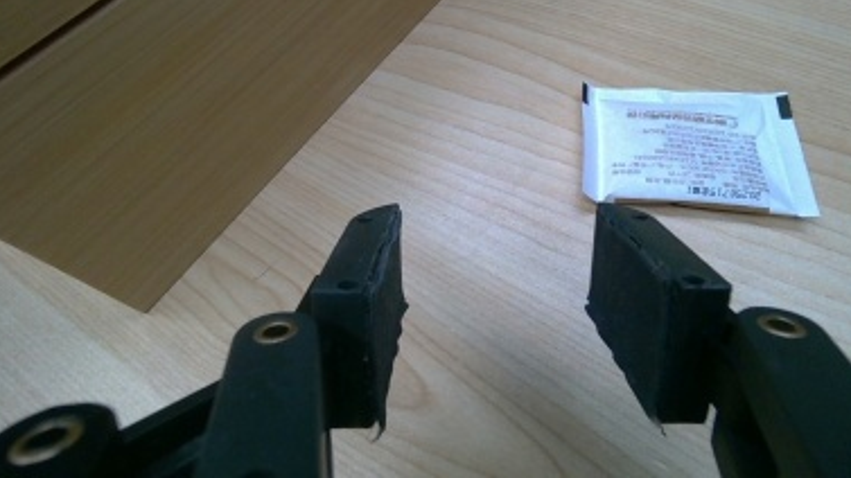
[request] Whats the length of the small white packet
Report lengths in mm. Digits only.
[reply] 67
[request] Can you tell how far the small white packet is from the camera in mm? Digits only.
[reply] 155
